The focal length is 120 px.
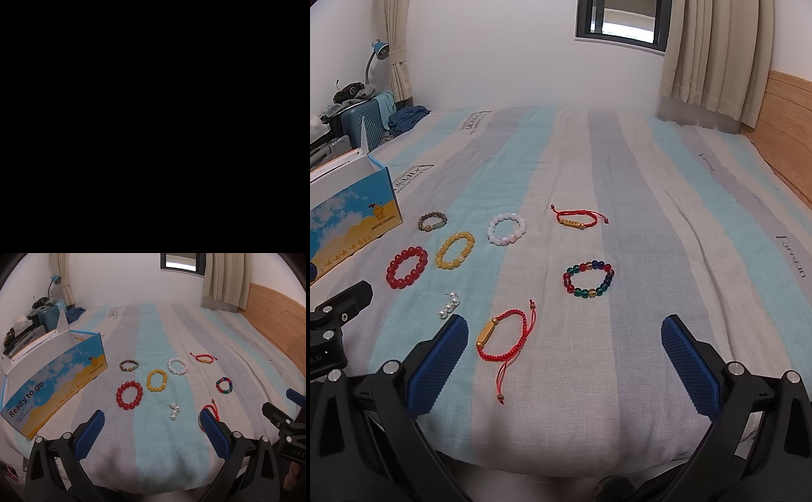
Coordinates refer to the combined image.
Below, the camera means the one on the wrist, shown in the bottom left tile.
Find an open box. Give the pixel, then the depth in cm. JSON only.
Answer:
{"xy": [57, 375], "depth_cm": 20.7}

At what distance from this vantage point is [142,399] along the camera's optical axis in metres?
0.277

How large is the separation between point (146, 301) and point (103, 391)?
44.84 inches

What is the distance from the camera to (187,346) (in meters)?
0.482

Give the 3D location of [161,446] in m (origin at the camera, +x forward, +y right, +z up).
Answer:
(0.196, 0.017, -0.127)

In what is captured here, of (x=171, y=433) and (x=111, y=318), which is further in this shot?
(x=111, y=318)

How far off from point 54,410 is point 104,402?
0.146 meters

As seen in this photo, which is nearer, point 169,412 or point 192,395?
point 169,412

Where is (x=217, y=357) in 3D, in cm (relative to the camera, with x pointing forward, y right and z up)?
(41.6, 26.7, 8.5)

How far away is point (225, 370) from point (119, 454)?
401mm

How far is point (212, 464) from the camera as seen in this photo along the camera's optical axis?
160 millimetres

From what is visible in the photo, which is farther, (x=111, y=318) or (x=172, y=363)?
(x=111, y=318)

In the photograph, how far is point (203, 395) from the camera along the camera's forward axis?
28.3 cm

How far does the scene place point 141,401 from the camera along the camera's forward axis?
272mm

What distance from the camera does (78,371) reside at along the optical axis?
261 millimetres

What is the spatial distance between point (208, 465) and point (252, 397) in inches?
10.32

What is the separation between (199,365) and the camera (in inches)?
14.56

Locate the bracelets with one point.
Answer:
[129, 395]

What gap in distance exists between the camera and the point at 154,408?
260mm
